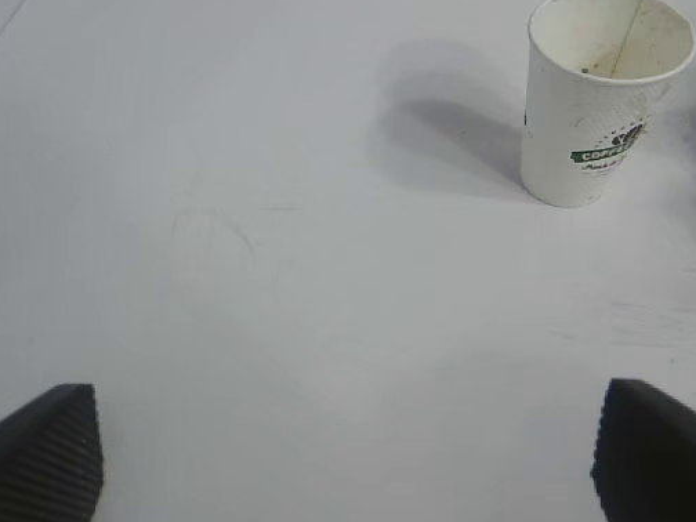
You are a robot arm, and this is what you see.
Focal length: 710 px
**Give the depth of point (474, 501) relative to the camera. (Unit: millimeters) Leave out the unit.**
354

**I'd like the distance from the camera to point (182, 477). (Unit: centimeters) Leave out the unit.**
36.6

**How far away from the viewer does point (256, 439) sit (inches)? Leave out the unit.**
14.8

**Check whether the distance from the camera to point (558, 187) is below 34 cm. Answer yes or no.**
No.

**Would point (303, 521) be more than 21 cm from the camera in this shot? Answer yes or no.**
Yes.

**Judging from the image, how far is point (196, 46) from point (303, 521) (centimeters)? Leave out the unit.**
39.8

